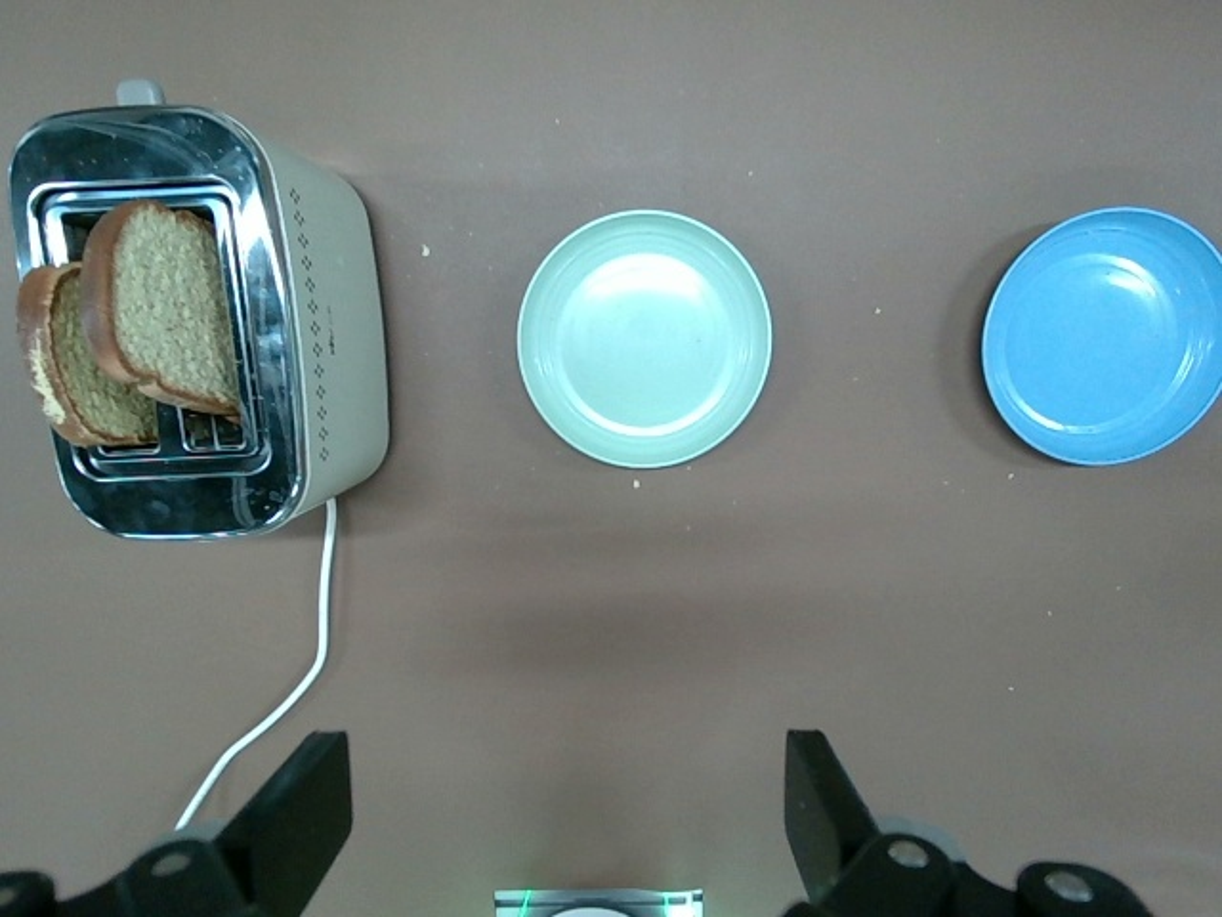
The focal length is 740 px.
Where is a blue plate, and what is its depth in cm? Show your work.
Position in the image: (1104, 314)
Edge pixels: (1102, 211), (1102, 463)
Size in pixels = 463 − 211 = 252 px
True size ≈ 19.5 cm
Depth = focal length × true size ÷ size in pixels = 740 × 19.5 ÷ 252 = 57.3 cm
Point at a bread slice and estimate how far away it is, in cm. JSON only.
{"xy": [90, 409], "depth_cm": 41.0}
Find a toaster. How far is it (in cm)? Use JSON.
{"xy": [308, 438], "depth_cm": 45.0}
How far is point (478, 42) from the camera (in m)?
0.562
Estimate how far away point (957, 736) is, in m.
0.655
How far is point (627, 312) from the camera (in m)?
0.590
